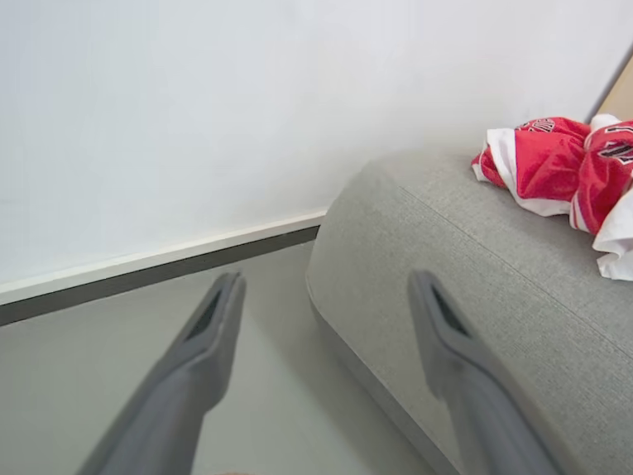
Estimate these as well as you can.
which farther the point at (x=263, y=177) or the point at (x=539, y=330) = point at (x=263, y=177)
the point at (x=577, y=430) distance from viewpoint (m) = 0.33
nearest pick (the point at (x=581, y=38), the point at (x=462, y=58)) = point at (x=462, y=58)
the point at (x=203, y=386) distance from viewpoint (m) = 0.08
